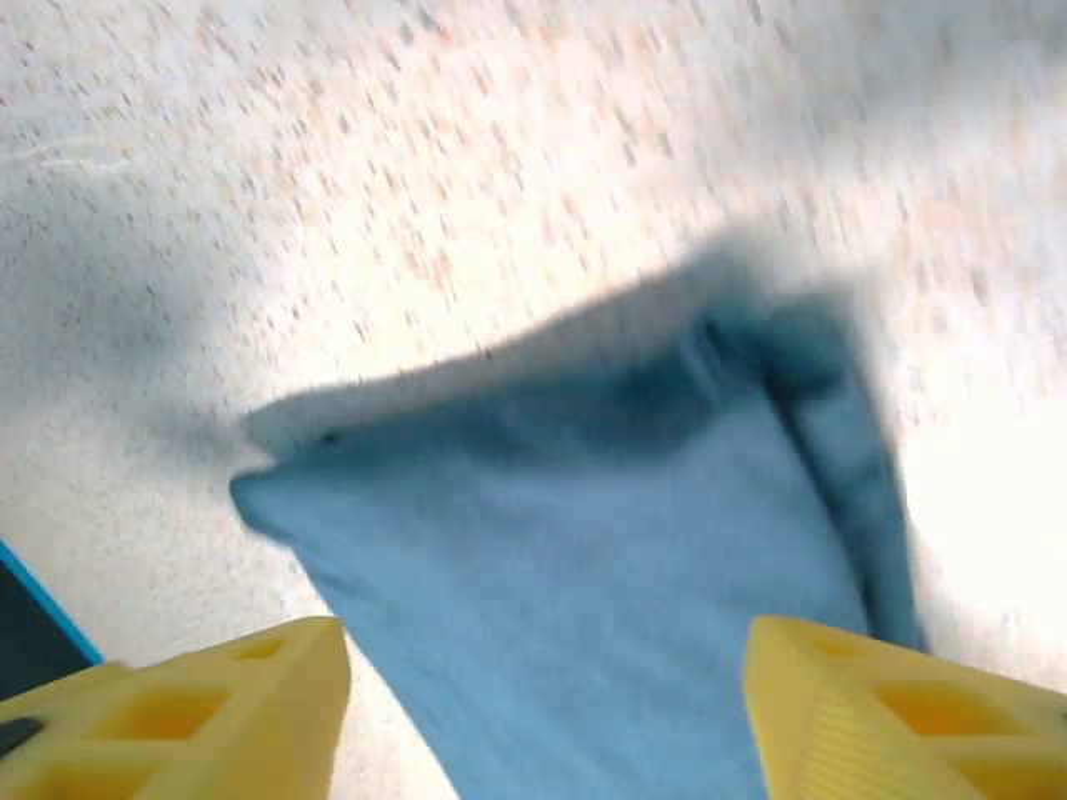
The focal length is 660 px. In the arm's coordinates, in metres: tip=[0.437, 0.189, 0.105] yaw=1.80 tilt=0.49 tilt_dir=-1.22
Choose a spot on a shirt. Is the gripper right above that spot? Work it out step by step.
Shirt: at (586, 569)
Where the gripper would land: (702, 405)
Offset right in the picture: about -0.027 m
Offset up in the picture: about -0.060 m
Picture right, in the arm's axes = (cos(yaw), sin(yaw)) = (cos(1.80), sin(1.80)) = (-0.227, 0.974)
Picture up, in the arm's axes = (-sin(yaw), cos(yaw)) = (-0.974, -0.227)
Move = offset right * picture right + offset up * picture up = -0.027 * (-0.227, 0.974) + (-0.060) * (-0.974, -0.227) = (0.065, -0.013) m
New position = tip + move = (0.437, 0.189) + (0.065, -0.013) = (0.502, 0.176) m
Distance to move = sqrt(0.065^2 + (-0.013)^2) = 0.066 m
Lined up (within 0.02 m)? 0.066 >= 0.02, so no
